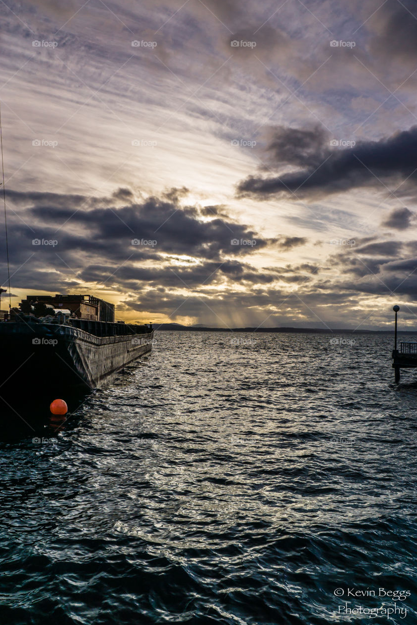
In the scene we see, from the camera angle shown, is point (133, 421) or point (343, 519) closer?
point (343, 519)

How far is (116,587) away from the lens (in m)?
5.30

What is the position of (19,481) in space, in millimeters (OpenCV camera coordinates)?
(-4366, 3923, 8640)

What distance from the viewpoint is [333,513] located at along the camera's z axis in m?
7.73

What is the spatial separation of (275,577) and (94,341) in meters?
17.4

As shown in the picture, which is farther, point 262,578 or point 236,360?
point 236,360

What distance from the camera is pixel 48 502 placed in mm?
7695

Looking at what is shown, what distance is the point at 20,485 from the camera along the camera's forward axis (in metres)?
8.42

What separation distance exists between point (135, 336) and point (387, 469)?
4028 cm

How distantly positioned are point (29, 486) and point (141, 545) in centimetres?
356

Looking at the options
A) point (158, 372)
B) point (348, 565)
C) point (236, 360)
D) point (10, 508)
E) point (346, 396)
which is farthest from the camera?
point (236, 360)

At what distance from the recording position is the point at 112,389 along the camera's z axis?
2322 cm

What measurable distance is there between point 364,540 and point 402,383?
2879 centimetres

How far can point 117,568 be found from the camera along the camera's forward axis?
5.70 metres

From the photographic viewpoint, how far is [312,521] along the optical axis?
738cm

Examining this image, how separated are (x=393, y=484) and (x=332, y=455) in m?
2.43

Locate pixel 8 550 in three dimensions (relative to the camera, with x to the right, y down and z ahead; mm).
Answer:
(-3227, 3854, 6019)

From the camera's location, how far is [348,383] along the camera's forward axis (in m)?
30.9

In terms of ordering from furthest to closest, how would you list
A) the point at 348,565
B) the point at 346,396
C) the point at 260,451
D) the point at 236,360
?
the point at 236,360 > the point at 346,396 > the point at 260,451 > the point at 348,565

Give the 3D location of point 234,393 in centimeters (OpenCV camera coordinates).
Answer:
(168, 526, 2421)

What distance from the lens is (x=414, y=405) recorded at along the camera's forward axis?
22.0m

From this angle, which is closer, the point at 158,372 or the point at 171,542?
the point at 171,542

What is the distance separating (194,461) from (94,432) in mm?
4451
